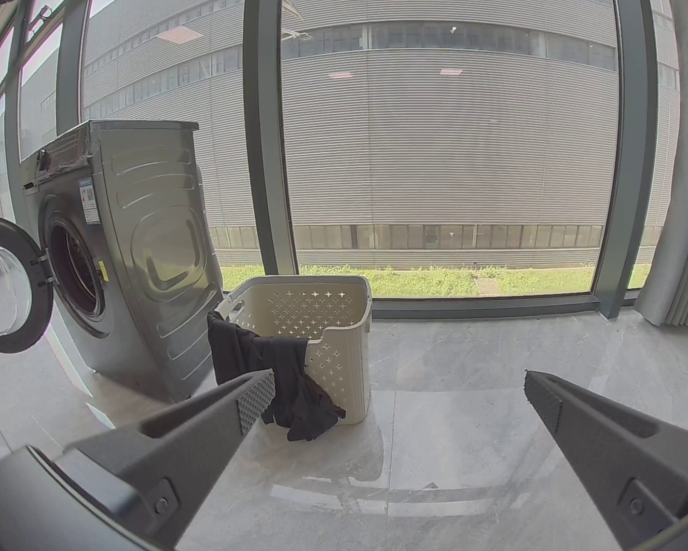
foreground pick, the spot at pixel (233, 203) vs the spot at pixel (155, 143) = The spot at pixel (155, 143)
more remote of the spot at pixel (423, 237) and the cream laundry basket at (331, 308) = The spot at pixel (423, 237)
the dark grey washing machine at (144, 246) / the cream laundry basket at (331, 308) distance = 566 mm
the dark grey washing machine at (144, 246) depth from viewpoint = 669 mm
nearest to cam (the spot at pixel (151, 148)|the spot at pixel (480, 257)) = The spot at pixel (151, 148)
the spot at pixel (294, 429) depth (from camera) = 666 mm
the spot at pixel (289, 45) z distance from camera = 813 mm
